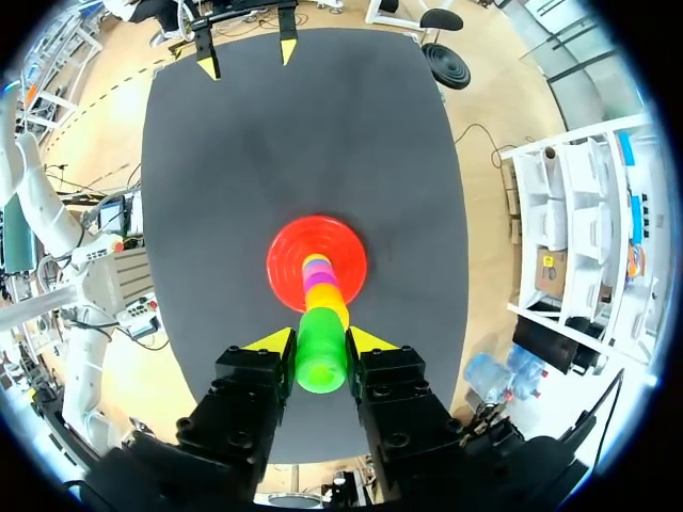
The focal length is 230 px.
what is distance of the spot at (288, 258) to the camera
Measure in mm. 367 mm
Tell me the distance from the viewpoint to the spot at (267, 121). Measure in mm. 362 mm
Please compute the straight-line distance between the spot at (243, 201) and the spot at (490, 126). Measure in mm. 1679 mm
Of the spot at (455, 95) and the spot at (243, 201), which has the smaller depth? the spot at (243, 201)
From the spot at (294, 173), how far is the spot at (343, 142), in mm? 105 mm
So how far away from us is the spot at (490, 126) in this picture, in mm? 1109 mm
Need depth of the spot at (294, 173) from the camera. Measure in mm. 376 mm
